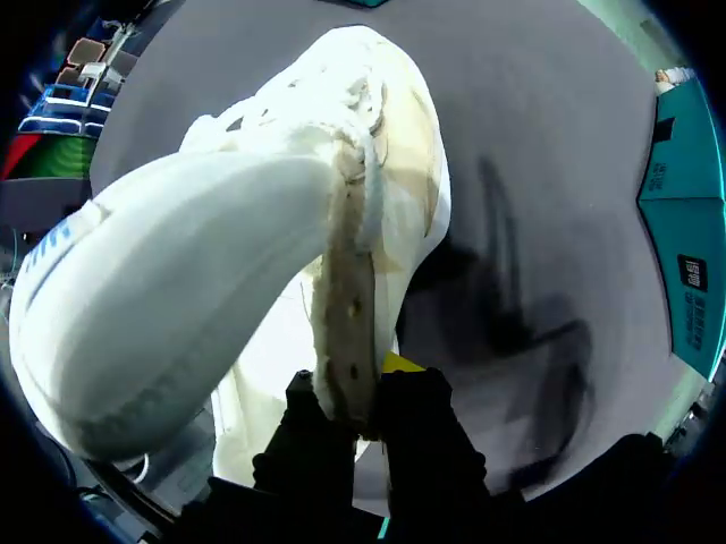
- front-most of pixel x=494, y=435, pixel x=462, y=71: Pixel x=462, y=71
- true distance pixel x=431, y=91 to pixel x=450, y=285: 0.168 m
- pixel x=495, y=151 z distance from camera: 0.163 m
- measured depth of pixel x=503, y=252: 0.174 m
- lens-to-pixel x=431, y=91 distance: 0.165 m
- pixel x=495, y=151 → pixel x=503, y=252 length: 0.084 m
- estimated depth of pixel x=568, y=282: 0.164 m
